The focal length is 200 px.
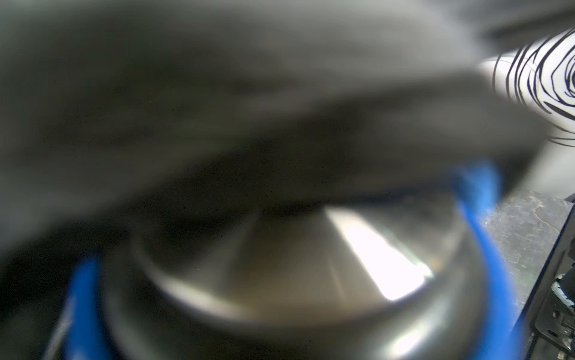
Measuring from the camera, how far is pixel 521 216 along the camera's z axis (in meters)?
0.460

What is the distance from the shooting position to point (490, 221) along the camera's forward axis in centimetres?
46.6

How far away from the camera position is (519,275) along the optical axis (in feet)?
1.235
